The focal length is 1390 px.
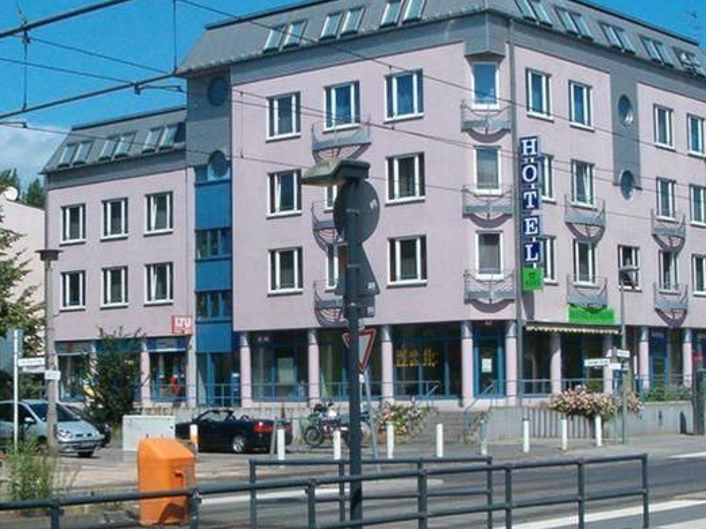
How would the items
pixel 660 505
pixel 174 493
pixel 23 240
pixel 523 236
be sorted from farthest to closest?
pixel 23 240 → pixel 523 236 → pixel 660 505 → pixel 174 493

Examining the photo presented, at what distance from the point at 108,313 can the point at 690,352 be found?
24.8m

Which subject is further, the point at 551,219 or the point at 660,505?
the point at 551,219

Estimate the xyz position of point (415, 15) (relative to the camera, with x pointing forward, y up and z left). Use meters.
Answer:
(48.74, 8.71, -2.17)

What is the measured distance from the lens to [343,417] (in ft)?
145

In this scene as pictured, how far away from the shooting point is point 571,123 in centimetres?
5076

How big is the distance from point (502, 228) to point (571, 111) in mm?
6309

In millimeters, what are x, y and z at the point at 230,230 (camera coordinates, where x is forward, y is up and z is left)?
(54861, 1363, 4861)

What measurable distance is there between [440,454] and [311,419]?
455 inches

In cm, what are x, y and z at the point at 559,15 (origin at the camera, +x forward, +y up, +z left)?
(5123, 913, -757)

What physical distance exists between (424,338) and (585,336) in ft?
20.6

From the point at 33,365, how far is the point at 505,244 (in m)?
21.9

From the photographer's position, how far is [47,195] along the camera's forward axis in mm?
64331

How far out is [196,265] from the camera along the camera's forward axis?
184 ft

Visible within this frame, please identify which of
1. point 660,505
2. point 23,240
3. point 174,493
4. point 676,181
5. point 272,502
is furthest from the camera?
point 23,240

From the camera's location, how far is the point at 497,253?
47.6 metres

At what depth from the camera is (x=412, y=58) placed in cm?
4864

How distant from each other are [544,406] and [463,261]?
18.8 feet

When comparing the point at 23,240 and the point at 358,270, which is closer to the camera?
the point at 358,270

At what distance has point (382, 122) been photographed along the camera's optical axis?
162 ft

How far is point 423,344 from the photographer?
161 feet

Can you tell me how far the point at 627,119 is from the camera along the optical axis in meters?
53.9

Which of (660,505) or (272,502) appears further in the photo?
(660,505)
